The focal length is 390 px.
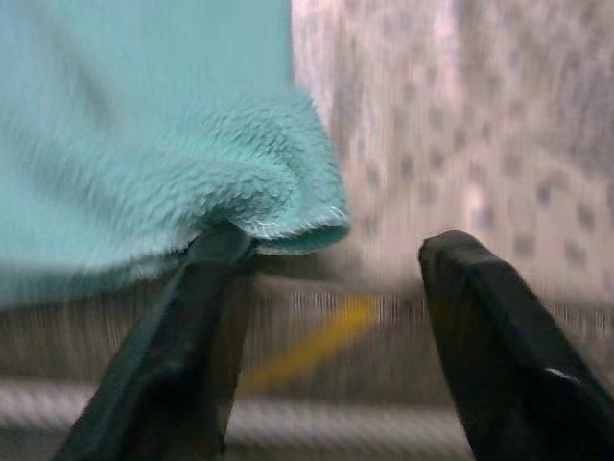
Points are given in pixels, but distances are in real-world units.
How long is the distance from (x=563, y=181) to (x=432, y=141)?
0.055 m

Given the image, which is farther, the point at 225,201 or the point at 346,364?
the point at 346,364

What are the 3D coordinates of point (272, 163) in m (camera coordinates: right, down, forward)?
(-0.009, -0.016, 0.103)

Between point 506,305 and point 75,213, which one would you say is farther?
point 75,213

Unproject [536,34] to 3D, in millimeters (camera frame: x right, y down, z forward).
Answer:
(124, -103, 209)

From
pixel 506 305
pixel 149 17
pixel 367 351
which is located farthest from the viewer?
pixel 149 17

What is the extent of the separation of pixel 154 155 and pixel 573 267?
0.142m

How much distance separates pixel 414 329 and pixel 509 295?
62 mm

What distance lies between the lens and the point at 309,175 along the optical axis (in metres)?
0.100

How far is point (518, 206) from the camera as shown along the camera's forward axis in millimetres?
149

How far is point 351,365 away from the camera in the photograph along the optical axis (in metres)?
0.132

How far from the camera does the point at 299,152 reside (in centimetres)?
10.3

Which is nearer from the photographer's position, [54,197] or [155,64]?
[54,197]

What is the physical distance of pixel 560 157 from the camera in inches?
6.47

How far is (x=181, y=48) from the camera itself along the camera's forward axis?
0.150 m

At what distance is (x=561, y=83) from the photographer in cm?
19.0

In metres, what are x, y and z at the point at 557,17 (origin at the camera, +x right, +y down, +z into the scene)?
(0.141, -0.117, 0.219)

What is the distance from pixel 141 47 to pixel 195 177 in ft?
0.278

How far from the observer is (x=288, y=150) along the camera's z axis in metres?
0.104

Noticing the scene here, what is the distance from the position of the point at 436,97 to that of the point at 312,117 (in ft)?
0.266

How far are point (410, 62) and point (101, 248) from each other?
0.526ft

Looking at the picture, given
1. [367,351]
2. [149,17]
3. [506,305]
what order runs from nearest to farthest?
[506,305], [367,351], [149,17]

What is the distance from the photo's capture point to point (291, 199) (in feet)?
0.323
